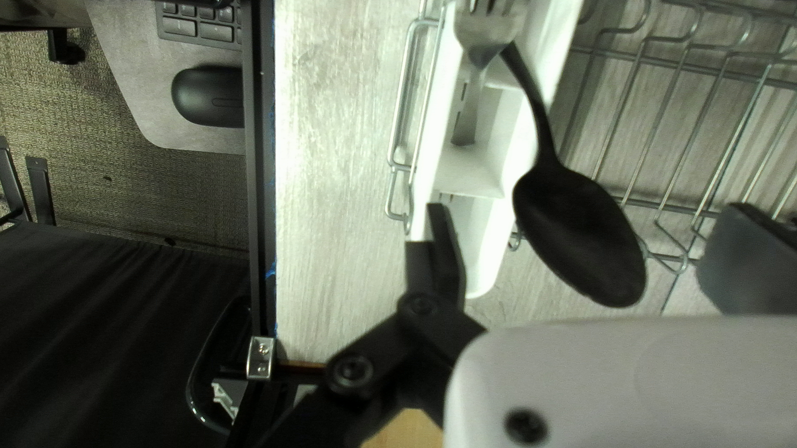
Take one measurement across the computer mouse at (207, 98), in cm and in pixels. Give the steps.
Actual span ~ 6.4 cm
Endpoints: (207, 65), (207, 125)
Apparent span = 125 - 65 = 60 px
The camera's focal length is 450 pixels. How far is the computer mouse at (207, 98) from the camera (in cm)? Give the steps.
Depth = focal length * actual span / apparent span = 450 * 6.4 / 60 = 48.0 cm
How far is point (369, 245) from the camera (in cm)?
33.2
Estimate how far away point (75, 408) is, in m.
0.78
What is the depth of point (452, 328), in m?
0.10
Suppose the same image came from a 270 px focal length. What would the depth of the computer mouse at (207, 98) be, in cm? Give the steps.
Depth = focal length * actual span / apparent span = 270 * 6.4 / 60 = 28.8 cm
